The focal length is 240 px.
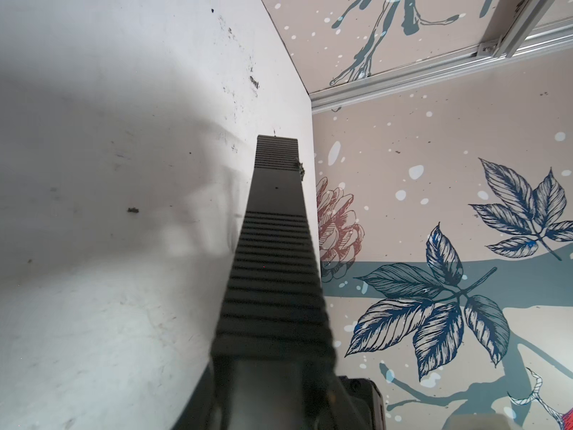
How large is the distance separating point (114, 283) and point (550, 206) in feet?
2.403

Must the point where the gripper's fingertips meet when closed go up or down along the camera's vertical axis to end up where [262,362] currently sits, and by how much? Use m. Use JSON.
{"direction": "up", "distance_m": 0.021}

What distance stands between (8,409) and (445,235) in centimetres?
67.9

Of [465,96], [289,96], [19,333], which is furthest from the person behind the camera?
[465,96]

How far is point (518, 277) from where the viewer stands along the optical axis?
0.534 m

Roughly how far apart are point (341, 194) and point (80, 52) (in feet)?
2.007

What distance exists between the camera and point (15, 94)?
0.288ft

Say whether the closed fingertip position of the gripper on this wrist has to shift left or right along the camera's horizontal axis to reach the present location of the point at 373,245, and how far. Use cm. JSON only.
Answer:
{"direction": "right", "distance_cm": 22.6}

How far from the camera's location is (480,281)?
21.85 inches

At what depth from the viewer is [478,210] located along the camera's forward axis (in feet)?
1.844

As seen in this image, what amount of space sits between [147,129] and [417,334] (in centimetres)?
66.5

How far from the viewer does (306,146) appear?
0.559 meters

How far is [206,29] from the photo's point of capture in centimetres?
21.9

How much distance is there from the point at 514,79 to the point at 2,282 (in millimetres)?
818

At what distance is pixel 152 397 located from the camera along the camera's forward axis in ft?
0.463

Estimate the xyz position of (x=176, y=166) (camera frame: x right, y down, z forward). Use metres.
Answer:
(-0.081, -0.034, 0.170)

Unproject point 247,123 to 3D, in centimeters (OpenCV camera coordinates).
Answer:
(-4.8, -10.3, 28.7)

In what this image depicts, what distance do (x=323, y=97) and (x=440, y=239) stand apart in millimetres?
448

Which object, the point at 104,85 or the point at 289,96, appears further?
the point at 289,96

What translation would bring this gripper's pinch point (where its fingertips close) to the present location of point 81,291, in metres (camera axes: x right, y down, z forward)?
(-0.089, -0.015, 0.013)

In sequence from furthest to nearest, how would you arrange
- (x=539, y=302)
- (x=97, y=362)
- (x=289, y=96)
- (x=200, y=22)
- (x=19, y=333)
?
1. (x=539, y=302)
2. (x=289, y=96)
3. (x=200, y=22)
4. (x=97, y=362)
5. (x=19, y=333)

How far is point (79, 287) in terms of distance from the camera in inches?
4.20

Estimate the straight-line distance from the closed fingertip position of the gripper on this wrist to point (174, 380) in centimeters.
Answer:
10.7

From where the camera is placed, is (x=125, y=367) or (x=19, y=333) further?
(x=125, y=367)

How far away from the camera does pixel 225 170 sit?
0.233 m

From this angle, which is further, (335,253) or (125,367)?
(335,253)

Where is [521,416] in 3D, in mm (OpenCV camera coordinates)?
(456, 367, 522)
